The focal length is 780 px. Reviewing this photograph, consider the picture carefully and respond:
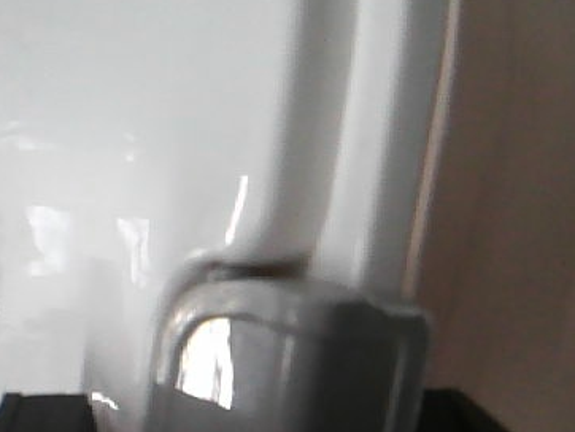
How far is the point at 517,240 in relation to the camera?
123 mm

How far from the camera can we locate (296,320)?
8.5 cm

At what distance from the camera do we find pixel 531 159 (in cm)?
12.8

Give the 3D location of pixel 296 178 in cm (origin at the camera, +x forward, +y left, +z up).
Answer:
(9.2, -0.1, 0.4)

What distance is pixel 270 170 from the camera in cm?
9.2

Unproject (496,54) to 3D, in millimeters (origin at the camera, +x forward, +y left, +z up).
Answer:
(110, -28, 22)

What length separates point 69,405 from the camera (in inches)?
3.91

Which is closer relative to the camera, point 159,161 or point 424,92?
point 424,92

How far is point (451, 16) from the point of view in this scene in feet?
0.296

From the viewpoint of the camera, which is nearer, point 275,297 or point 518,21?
point 275,297

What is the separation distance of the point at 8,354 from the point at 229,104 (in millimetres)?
82

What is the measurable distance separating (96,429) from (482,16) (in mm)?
73

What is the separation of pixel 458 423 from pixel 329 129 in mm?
40

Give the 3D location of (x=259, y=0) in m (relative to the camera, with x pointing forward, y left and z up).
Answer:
(0.093, 0.003, 0.025)

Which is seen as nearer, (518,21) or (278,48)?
(278,48)

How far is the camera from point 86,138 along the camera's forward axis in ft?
0.409

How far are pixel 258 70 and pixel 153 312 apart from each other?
0.038 meters

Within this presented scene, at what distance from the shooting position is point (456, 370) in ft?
0.392

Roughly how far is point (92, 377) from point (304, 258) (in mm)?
48

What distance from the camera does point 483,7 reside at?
10.2 centimetres

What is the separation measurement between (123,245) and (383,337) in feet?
0.153
